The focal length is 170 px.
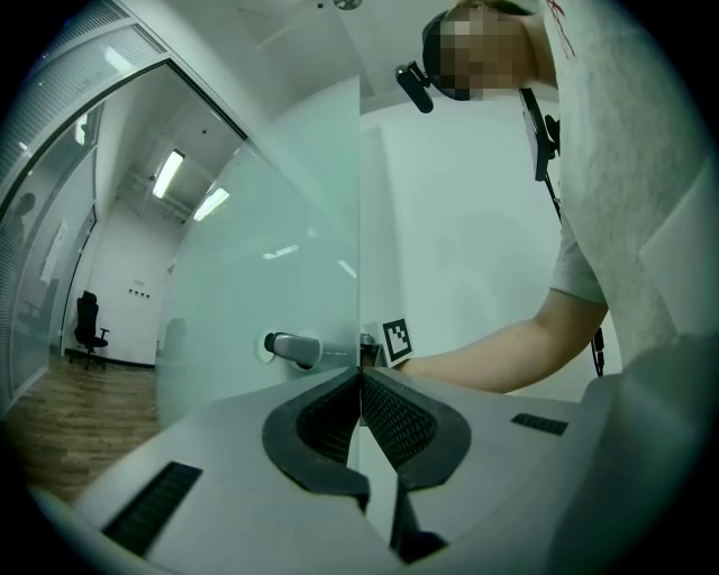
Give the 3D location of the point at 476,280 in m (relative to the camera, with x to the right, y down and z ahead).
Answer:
(0.300, -0.015, 0.386)

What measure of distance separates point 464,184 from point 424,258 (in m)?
0.309

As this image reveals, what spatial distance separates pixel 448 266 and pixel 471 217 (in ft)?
0.581

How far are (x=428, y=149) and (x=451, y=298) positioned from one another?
0.606m

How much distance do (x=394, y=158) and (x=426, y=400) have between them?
0.792 metres

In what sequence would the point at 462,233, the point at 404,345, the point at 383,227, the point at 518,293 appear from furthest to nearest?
the point at 383,227, the point at 462,233, the point at 518,293, the point at 404,345

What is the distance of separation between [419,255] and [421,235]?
0.066 metres

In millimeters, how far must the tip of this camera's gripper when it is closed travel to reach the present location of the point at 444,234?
455

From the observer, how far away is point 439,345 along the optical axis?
1.247 ft

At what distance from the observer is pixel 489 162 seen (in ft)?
1.455

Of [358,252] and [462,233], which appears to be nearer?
[462,233]

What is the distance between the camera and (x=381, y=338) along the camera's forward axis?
0.216 meters

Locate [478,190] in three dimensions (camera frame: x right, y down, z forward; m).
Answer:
(0.378, -0.308, 0.437)

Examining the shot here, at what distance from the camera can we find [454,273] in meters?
0.410

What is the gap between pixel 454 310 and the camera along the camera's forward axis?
0.389m

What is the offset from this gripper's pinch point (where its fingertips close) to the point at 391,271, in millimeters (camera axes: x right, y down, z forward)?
(81, -95, 364)

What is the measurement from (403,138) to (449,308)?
772 mm

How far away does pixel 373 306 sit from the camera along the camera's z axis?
469 millimetres

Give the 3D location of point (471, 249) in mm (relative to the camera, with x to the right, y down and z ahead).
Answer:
(302, -98, 408)

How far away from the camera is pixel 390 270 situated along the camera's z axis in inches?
18.74

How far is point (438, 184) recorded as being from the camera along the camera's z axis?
493 millimetres

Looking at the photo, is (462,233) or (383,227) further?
(383,227)

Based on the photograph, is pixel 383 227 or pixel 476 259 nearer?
pixel 476 259

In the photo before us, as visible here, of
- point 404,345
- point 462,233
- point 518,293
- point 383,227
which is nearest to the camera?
point 404,345

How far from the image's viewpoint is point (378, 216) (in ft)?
1.776

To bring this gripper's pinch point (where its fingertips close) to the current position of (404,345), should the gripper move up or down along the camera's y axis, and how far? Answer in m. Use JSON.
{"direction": "down", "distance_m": 0.035}
